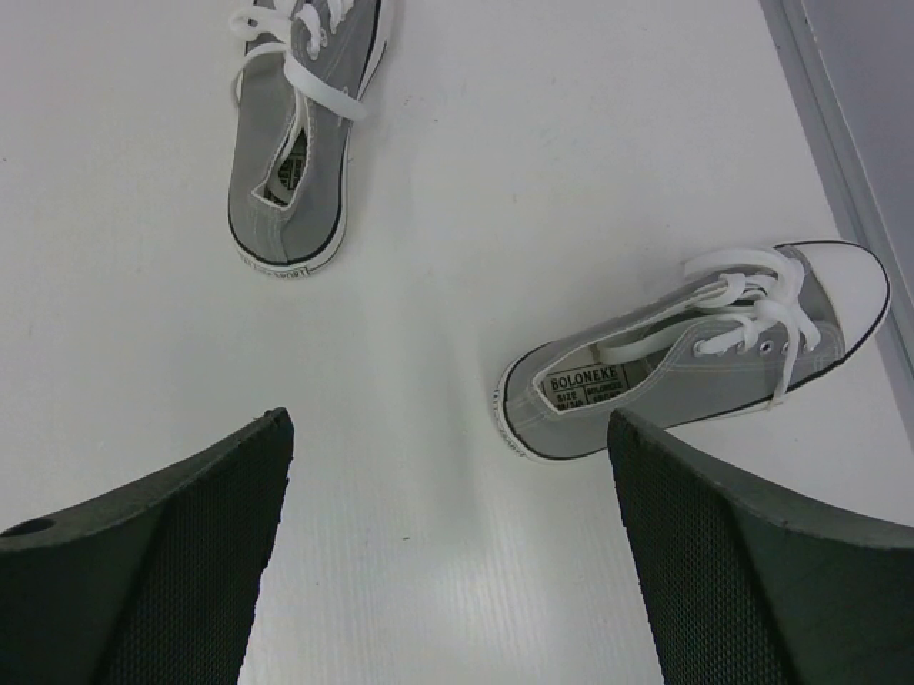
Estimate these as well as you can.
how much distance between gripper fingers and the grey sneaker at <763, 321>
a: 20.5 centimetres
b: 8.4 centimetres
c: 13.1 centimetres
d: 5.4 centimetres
a
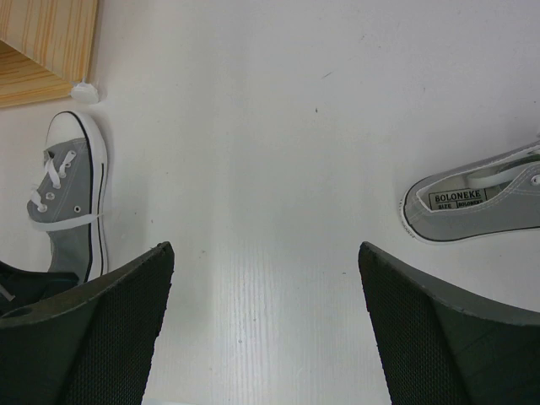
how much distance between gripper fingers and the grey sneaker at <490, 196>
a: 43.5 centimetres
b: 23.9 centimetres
b
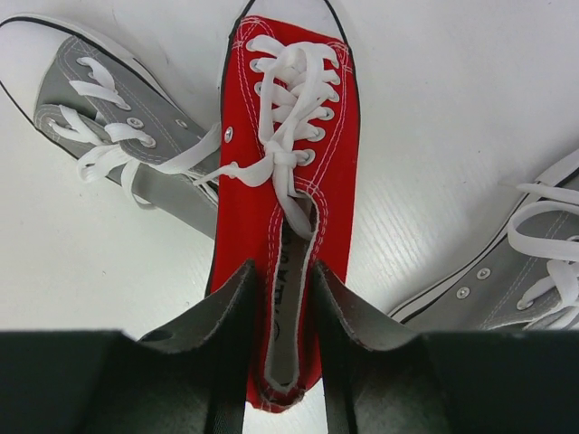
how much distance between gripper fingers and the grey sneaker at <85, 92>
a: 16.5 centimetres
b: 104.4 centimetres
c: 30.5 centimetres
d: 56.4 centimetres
a
